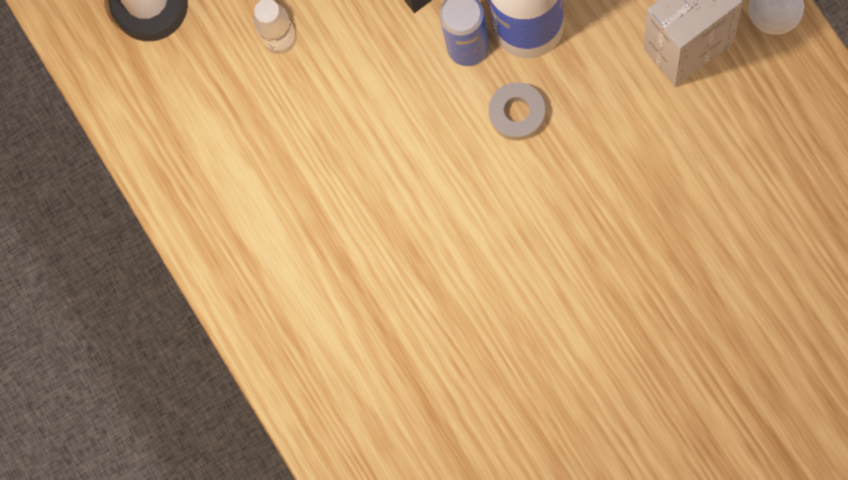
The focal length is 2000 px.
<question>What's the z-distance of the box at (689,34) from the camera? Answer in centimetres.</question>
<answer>232</answer>
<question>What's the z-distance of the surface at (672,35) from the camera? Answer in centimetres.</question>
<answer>233</answer>
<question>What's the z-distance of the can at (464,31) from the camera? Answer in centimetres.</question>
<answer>238</answer>
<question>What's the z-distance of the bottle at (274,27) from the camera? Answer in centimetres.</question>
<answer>244</answer>
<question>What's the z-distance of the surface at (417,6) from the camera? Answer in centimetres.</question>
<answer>251</answer>
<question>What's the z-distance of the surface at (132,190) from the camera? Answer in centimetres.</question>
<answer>251</answer>
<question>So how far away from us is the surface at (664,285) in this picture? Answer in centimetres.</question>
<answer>243</answer>
